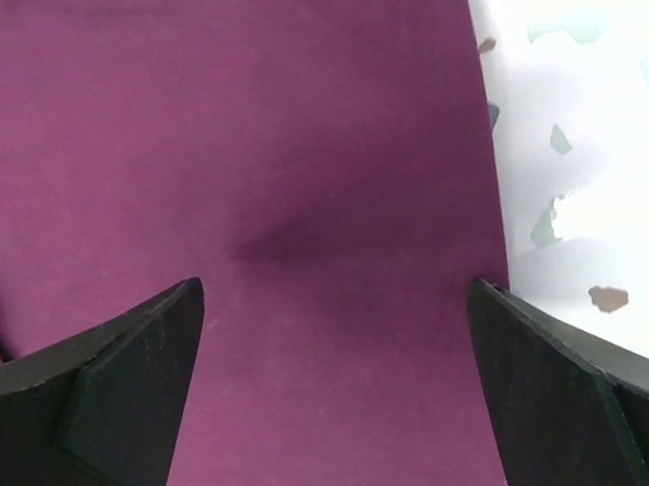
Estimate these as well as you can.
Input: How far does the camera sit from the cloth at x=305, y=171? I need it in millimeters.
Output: 147 mm
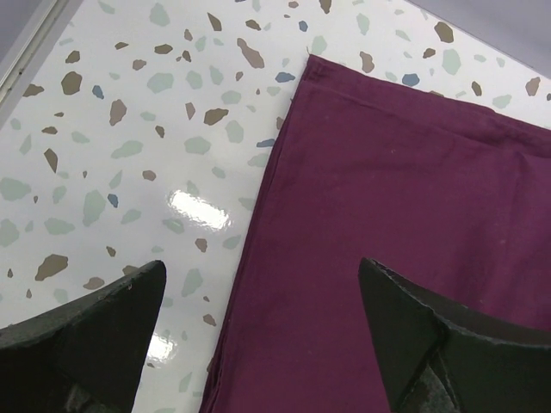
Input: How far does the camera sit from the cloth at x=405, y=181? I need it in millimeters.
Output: 274 mm
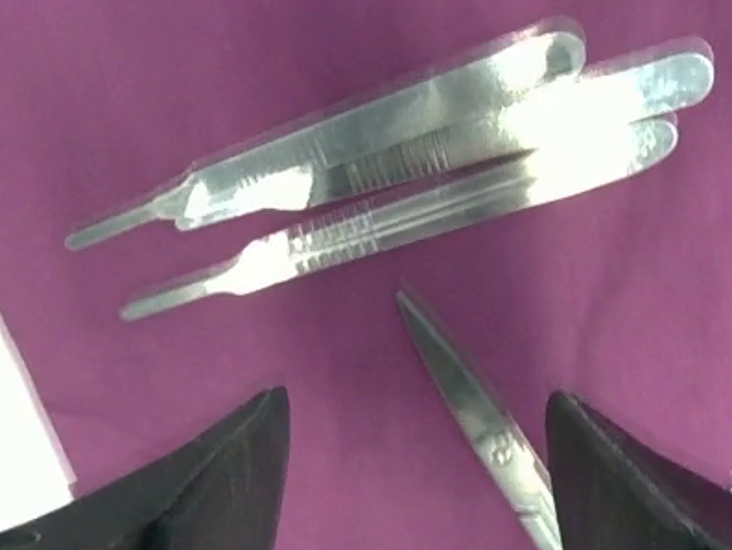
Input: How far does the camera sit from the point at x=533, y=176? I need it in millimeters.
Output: 160 mm
